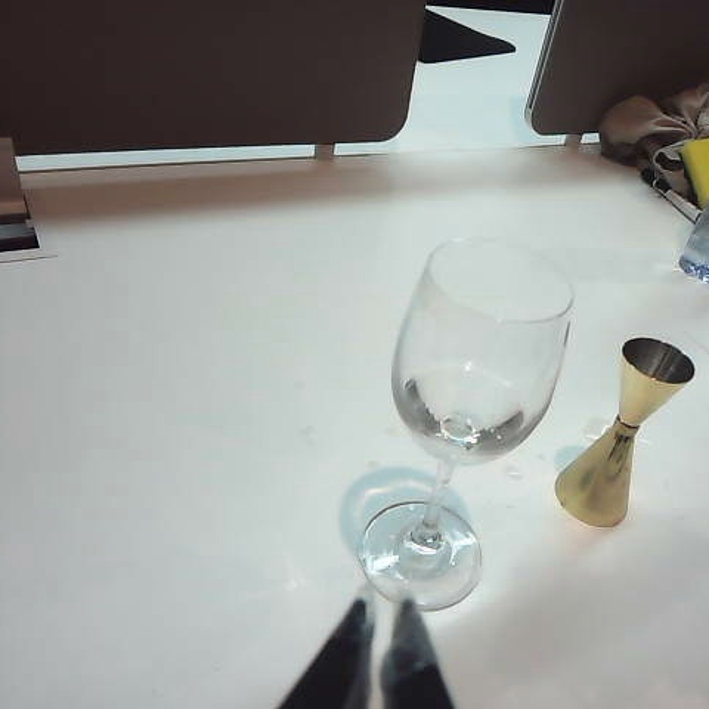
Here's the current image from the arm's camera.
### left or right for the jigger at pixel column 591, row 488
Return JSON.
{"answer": "right"}

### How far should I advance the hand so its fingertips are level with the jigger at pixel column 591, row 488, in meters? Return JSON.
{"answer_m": 0.285}

